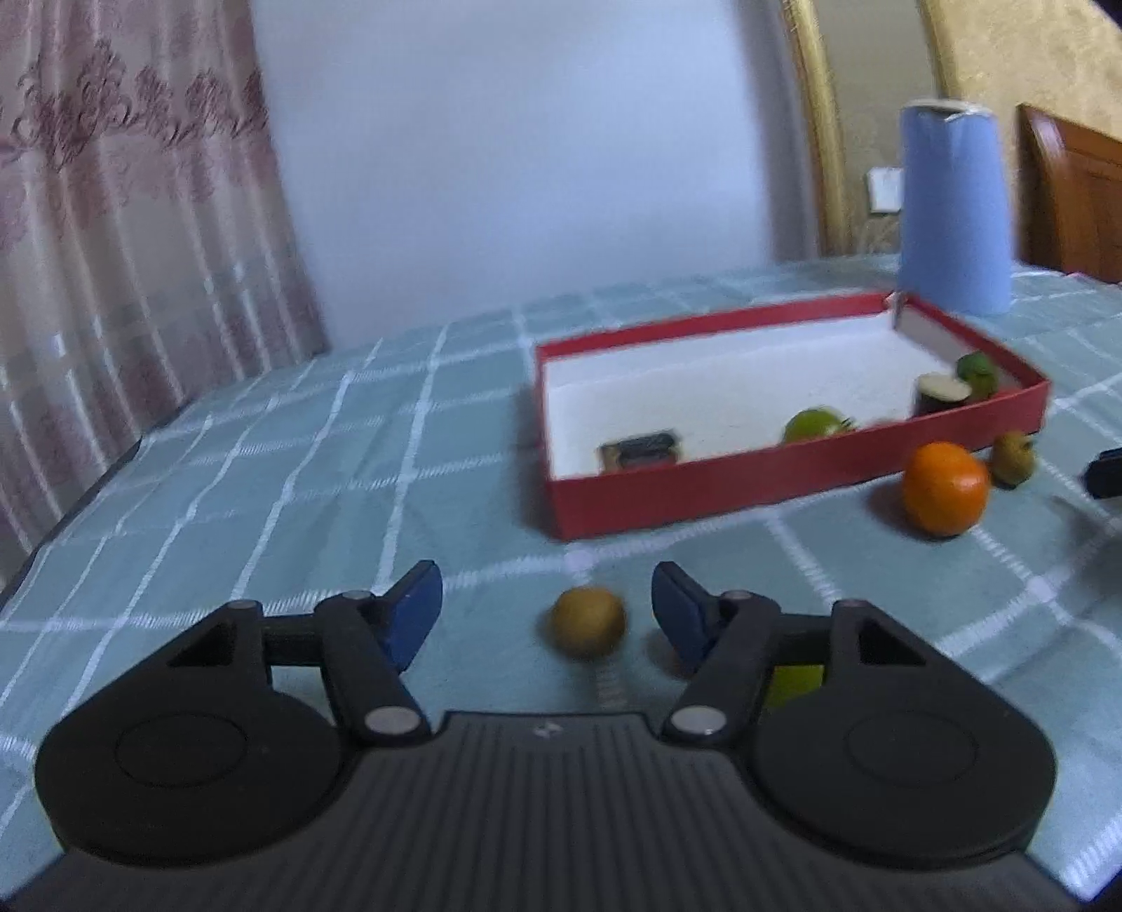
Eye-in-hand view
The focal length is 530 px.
What's the small brown fruit's width (millimeters)? Number only.
28
Given the blue kettle and the red tray, return the one closer to the camera.
red tray
Work out how far the small brown fruit is from the camera's viewpoint. Answer in millimeters. Number only.
168
